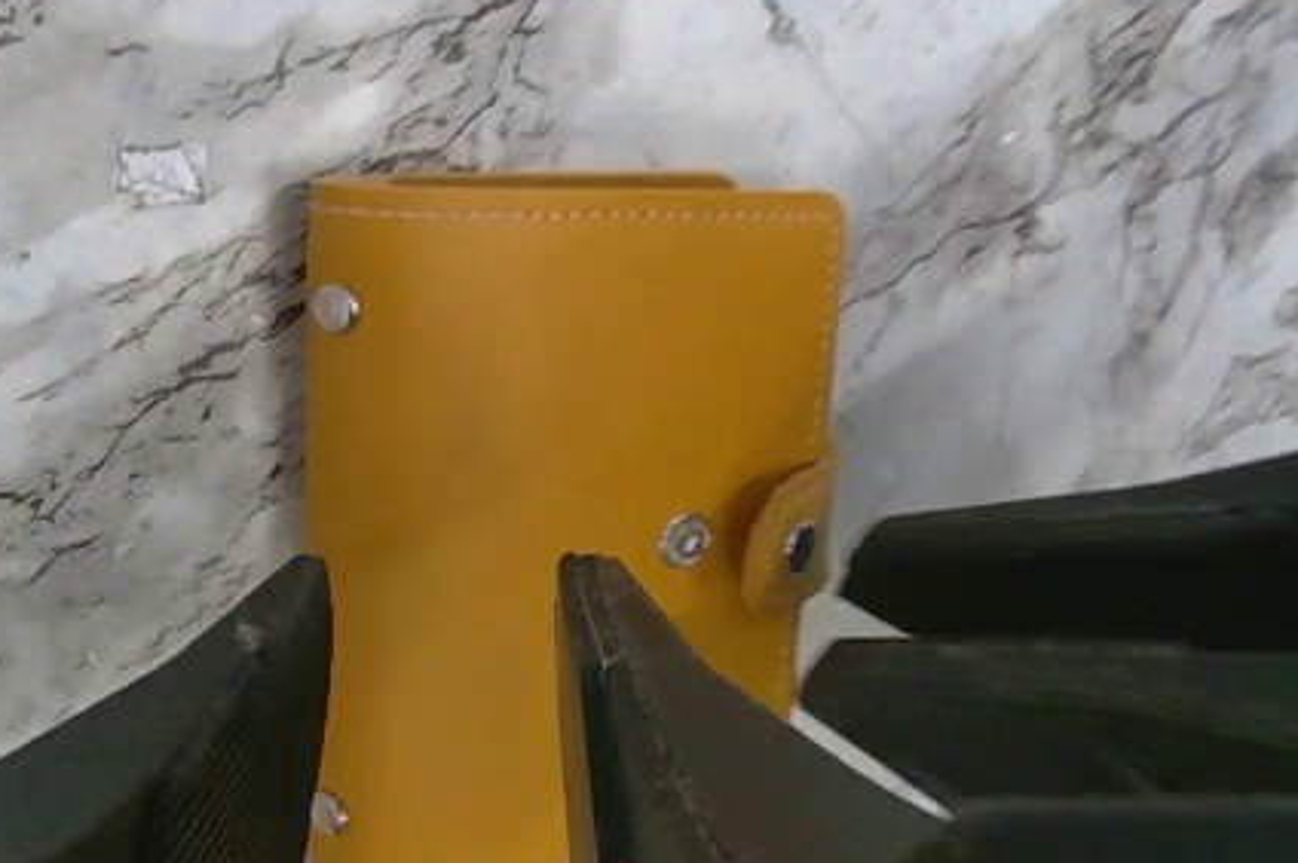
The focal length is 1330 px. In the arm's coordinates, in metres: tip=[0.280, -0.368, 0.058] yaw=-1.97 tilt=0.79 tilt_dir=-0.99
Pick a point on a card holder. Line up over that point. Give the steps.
Card holder: at (573, 338)
Spot straight below the gripper: (331, 507)
Gap right in the picture ≈ 0.031 m
Gap up in the picture ≈ 0.022 m
Picture right, in the arm's axes = (cos(yaw), sin(yaw)) = (cos(-1.97), sin(-1.97)) = (-0.389, -0.921)
Picture up, in the arm's axes = (-sin(yaw), cos(yaw)) = (0.921, -0.389)
Move = gap right × picture right + gap up × picture up = 0.031 × (-0.389, -0.921) + 0.022 × (0.921, -0.389) = (0.008, -0.037) m
Target = tip + move = (0.280, -0.368) + (0.008, -0.037) = (0.288, -0.405) m
Distance to move = √(0.008² + (-0.037)²) = 0.038 m
Lined up before the move (within 0.02 m)? 0.038 ≥ 0.02, so no
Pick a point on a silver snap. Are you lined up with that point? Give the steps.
Silver snap: at (338, 307)
Spot straight below the gripper: (331, 507)
Gap right in the picture ≈ 0.001 m
Gap up in the picture ≈ 0.026 m
Picture right, in the arm's axes = (cos(yaw), sin(yaw)) = (cos(-1.97), sin(-1.97)) = (-0.389, -0.921)
Picture up, in the arm's axes = (-sin(yaw), cos(yaw)) = (0.921, -0.389)
Move = gap right × picture right + gap up × picture up = 0.001 × (-0.389, -0.921) + 0.026 × (0.921, -0.389) = (0.024, -0.011) m
Target = tip + move = (0.280, -0.368) + (0.024, -0.011) = (0.304, -0.379) m
Distance to move = √(0.024² + (-0.011)²) = 0.026 m
Lined up (within 0.02 m)? 0.026 ≥ 0.02, so no
